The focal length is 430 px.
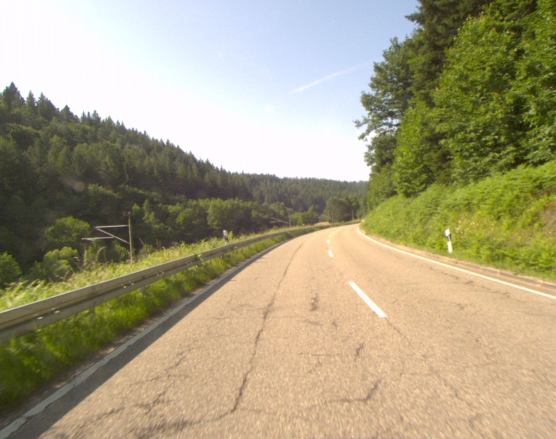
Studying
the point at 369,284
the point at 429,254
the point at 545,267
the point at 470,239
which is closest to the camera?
the point at 545,267

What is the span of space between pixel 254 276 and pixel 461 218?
1130 centimetres

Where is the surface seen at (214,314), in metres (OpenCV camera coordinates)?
(-1.17, 1.79, 8.07)

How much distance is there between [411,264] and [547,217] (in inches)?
217

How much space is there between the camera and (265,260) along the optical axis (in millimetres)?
18650

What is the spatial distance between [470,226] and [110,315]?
15.0m

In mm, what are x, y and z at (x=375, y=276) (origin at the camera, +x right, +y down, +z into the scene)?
(3095, 1792, 13397)

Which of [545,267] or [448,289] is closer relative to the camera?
[545,267]

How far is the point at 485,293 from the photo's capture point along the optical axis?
391 inches

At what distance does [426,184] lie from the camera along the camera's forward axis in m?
40.3

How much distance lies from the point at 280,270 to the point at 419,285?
509cm

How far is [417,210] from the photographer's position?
2659 cm

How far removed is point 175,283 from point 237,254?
7.37 m

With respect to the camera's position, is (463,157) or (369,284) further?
(463,157)

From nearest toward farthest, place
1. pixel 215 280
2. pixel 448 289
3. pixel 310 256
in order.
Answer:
1. pixel 448 289
2. pixel 215 280
3. pixel 310 256

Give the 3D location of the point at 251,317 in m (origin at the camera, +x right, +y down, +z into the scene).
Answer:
(-0.45, 1.76, 7.61)

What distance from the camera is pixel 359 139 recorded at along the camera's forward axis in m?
60.0

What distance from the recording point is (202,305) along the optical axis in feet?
29.3

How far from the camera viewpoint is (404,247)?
23.2 m

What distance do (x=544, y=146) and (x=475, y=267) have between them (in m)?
6.67

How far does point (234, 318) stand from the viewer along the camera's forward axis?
25.0ft

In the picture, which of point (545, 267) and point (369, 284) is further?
point (369, 284)

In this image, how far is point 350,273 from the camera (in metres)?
14.1
